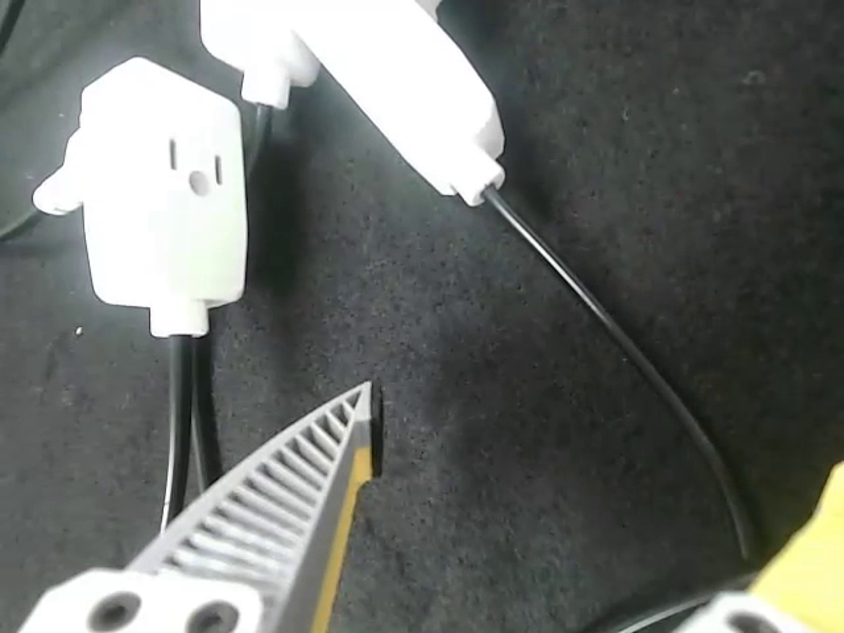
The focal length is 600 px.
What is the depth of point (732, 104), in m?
0.122
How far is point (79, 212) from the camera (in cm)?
17.3
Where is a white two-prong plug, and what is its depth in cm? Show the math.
Position in the image: (153, 158)
Opposite edges: (109, 303), (210, 92)
Size in pixels = sqrt((210 - 109)^2 + (303 - 92)^2) = 234 px
Physical size ≈ 5.2 cm
Distance = focal length * physical size / size in pixels = 600 * 5.2 / 234 = 13.3 cm
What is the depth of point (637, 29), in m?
0.127
